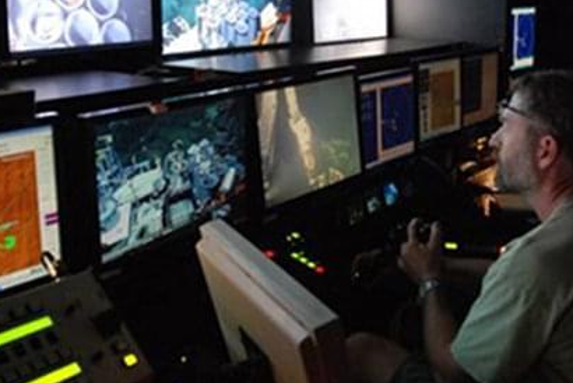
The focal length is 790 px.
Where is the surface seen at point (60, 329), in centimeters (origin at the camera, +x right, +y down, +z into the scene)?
(-45, 28, 163)

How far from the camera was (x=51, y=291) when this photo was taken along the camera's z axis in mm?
1671

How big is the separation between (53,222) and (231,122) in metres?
0.68

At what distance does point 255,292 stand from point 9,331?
2.61 ft

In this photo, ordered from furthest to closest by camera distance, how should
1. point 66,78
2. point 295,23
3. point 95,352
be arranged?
point 295,23 → point 66,78 → point 95,352

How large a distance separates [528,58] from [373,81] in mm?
1849

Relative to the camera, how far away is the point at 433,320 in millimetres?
2187

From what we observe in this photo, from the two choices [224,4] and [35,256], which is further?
[224,4]

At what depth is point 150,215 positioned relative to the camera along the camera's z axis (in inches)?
81.1

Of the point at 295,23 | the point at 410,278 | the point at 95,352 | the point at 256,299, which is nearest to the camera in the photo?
the point at 256,299

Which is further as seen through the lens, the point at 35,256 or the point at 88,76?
the point at 88,76

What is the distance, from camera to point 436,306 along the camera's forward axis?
7.33 ft

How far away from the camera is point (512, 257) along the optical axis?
184cm

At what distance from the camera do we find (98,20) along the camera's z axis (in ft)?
7.87

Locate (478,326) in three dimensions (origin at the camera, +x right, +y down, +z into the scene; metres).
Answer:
(0.44, 0.31, 1.85)

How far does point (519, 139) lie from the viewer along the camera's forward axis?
6.74 ft

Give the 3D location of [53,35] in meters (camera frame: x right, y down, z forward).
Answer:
(-0.68, -0.45, 2.30)

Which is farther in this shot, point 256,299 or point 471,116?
point 471,116

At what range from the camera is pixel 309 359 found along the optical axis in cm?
82

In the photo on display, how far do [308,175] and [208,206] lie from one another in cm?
48

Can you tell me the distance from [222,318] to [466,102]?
2593 mm

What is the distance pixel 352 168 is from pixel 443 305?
75 cm

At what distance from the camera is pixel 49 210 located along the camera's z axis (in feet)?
5.81
